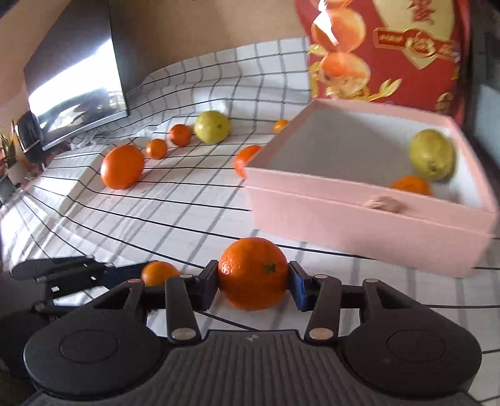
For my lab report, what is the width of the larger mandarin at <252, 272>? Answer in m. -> roughly 0.04 meters
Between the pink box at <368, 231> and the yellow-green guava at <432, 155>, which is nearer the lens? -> the pink box
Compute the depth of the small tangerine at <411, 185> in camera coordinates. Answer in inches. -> roughly 7 inches
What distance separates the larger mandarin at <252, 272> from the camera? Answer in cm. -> roughly 12 centimeters
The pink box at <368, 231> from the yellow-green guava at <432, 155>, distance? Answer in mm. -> roughly 136 millimeters
